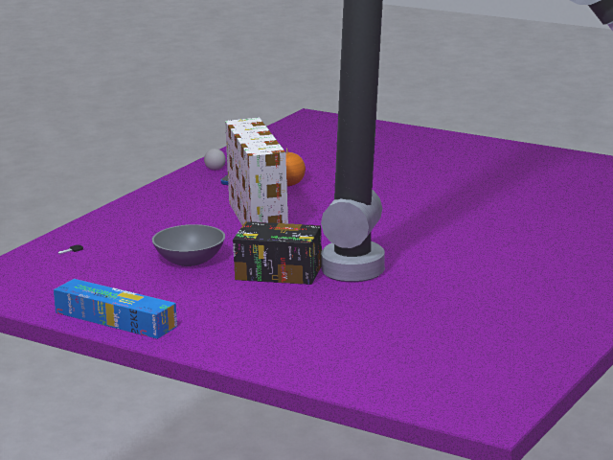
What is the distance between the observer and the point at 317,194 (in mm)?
2757

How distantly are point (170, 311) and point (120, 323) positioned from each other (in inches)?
3.04

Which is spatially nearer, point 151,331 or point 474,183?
point 151,331

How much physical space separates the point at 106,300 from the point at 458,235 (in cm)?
62.2

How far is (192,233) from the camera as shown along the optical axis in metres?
2.523

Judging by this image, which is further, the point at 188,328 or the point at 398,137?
the point at 398,137

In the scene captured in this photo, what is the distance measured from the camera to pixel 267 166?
250.1cm

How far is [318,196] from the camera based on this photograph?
2743 millimetres

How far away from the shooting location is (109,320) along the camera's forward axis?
2251 millimetres

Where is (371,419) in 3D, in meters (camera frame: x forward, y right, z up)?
(1.991, 0.082, -0.241)

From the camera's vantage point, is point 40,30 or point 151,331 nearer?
point 151,331

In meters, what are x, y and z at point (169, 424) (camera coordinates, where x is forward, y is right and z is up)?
(3.633, -0.320, -0.451)

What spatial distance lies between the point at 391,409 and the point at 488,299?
0.375 metres

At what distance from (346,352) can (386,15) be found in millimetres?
5327

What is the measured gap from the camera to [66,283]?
2.313 meters

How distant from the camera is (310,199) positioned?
107.50 inches

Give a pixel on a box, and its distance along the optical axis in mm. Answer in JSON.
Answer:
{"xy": [256, 172], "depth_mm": 2501}

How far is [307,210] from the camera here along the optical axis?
8.798ft
